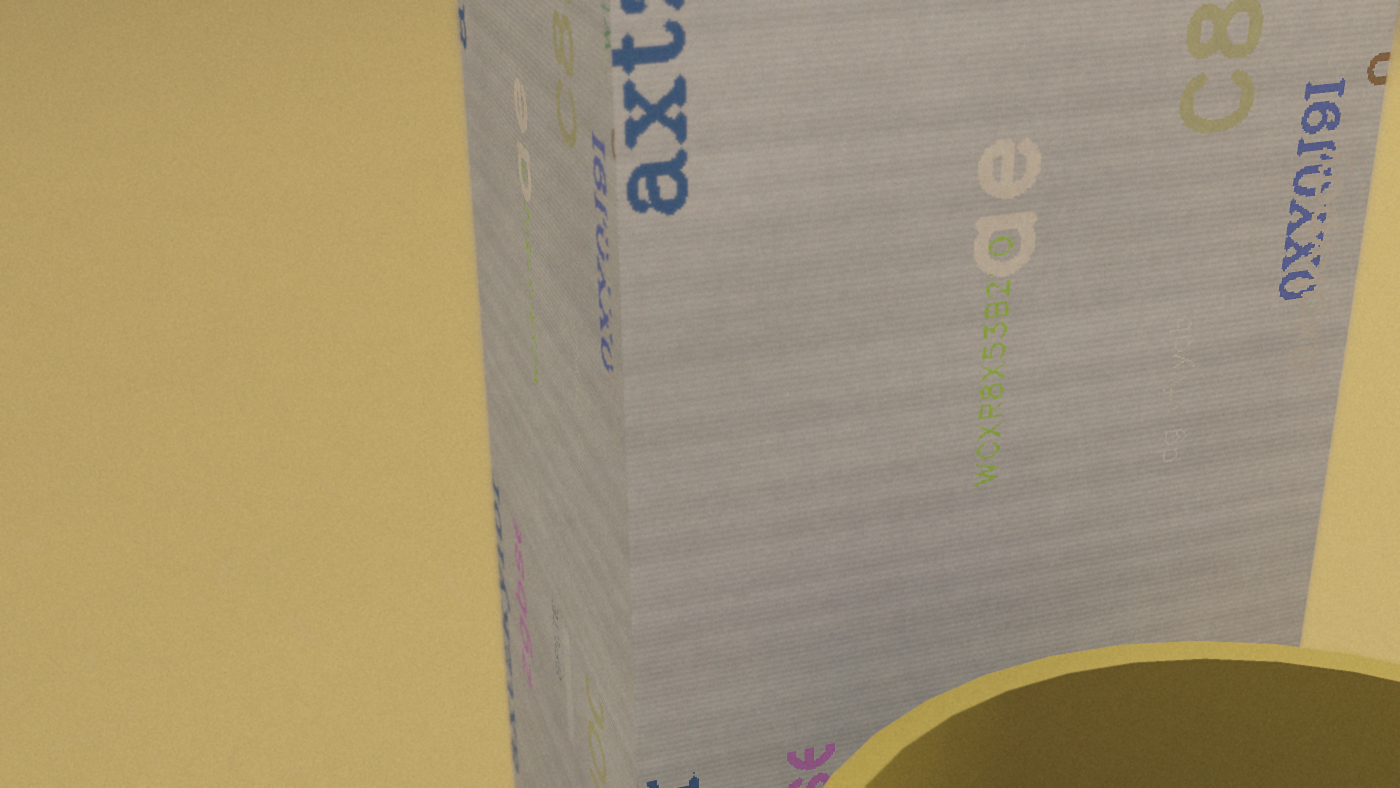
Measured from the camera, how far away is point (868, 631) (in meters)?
0.169

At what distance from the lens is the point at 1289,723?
154mm

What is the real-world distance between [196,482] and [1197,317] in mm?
310

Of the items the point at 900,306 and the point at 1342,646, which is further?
the point at 1342,646

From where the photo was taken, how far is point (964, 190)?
0.500 ft

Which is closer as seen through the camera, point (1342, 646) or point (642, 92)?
point (642, 92)

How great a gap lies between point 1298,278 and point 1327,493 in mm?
257

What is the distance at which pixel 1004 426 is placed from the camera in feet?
0.538

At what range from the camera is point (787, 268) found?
0.150 m

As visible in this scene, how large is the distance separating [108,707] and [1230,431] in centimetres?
24.0

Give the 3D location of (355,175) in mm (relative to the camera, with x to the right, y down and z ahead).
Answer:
(-136, -86, 665)

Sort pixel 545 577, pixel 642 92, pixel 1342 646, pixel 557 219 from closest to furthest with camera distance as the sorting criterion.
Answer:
pixel 642 92 < pixel 557 219 < pixel 545 577 < pixel 1342 646

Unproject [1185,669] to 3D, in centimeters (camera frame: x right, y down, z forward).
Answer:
(4.4, 2.5, 15.3)

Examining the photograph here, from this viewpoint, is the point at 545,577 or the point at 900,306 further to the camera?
the point at 545,577

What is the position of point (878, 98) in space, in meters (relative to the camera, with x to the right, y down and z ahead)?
(0.016, -0.026, 0.146)

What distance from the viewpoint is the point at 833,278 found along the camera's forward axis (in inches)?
5.98

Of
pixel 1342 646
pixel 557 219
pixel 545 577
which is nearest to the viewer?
pixel 557 219

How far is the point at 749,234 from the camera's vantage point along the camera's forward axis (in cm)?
14.8

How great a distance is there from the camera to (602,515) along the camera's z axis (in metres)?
0.166

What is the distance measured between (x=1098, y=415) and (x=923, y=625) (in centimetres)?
2.7

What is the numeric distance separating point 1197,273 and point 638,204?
5.8 cm

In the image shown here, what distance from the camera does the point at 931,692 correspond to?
0.174 metres

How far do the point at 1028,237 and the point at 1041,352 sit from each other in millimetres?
12
